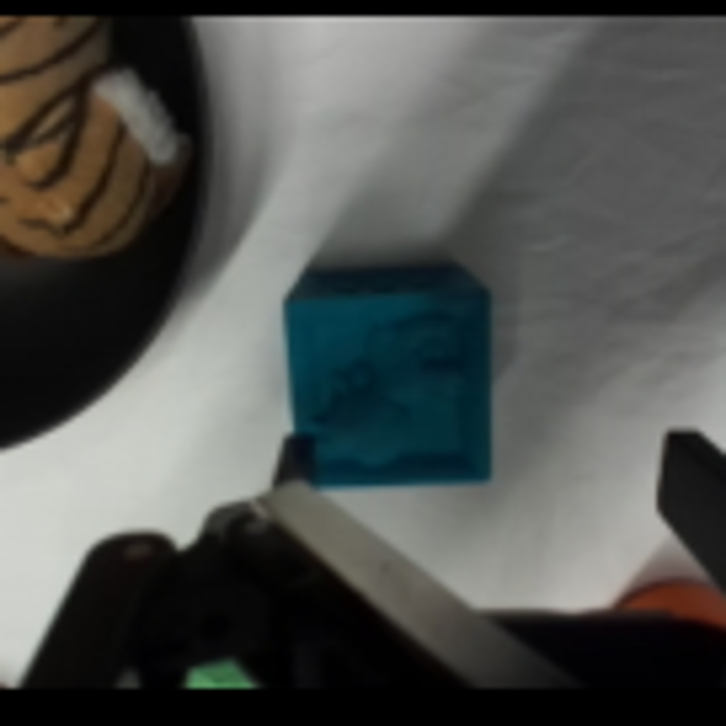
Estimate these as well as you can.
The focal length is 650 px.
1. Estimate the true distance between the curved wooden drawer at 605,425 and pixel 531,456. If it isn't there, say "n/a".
n/a
2. Point to a blue cube. If it isn't there, say "n/a".
392,376
3. For this image, is pixel 547,557 less than 60 cm away from the camera? Answer yes or no.
Yes
